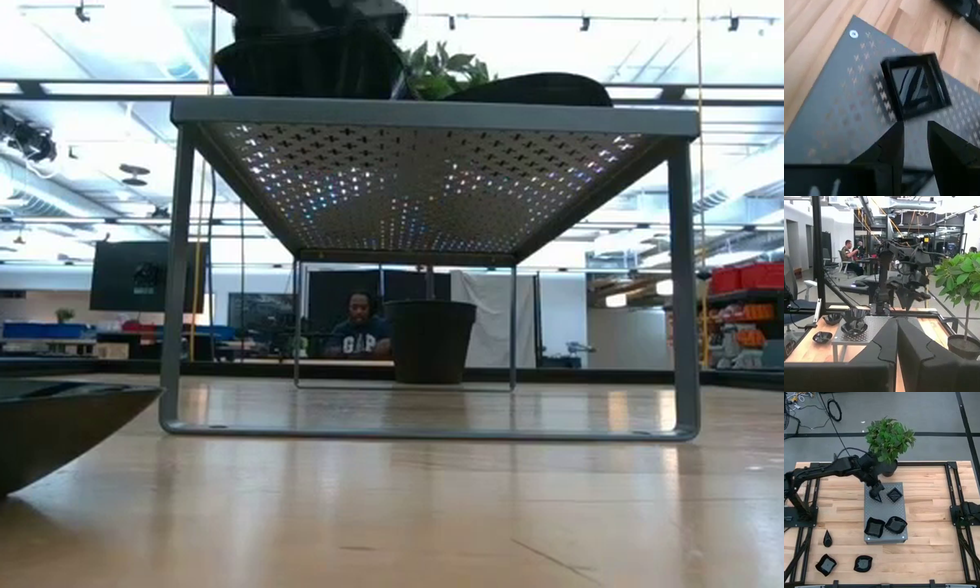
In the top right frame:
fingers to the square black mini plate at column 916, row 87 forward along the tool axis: 7.8 centimetres
